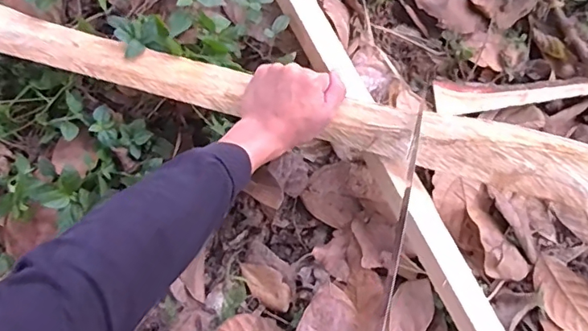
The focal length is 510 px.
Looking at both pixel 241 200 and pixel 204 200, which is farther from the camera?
pixel 241 200

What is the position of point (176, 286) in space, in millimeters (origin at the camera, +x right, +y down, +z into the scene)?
(-141, 143, 614)

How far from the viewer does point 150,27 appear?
58.5cm

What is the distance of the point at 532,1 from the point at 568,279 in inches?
14.52

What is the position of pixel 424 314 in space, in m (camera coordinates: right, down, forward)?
(0.151, 0.171, 0.597)

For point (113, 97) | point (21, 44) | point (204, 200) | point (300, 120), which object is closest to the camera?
point (204, 200)

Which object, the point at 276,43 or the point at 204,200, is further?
the point at 276,43

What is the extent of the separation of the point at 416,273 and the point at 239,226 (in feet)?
0.73

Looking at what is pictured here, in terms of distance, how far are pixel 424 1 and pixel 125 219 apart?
0.49 metres

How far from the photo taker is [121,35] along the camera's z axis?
1.888ft

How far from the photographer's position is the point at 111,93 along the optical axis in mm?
640

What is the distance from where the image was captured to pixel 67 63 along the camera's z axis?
0.58 metres

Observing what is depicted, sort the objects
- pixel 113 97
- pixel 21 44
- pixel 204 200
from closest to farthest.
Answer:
1. pixel 204 200
2. pixel 21 44
3. pixel 113 97

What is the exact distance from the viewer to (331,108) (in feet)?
1.79

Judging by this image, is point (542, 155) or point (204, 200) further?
point (542, 155)

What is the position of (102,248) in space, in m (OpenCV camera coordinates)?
(-0.127, 0.054, 0.339)

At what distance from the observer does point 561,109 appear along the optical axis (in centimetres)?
68.7

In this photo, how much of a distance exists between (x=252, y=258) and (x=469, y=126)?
29.9cm

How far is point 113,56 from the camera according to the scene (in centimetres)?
58.0

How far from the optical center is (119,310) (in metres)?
0.34

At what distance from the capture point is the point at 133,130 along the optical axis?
60.8 centimetres

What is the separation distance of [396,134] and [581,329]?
1.095 feet

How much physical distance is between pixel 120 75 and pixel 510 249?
519mm
